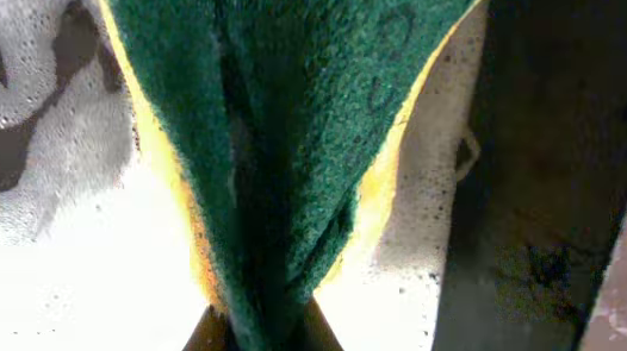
Quick one: lateral offset from the jaws to the small black tray at (x=522, y=156)? Answer: 48 millimetres to the right.
Quick one: lateral offset from the jaws to the green-yellow sponge at (x=278, y=85)? Answer: 3 millimetres to the right.
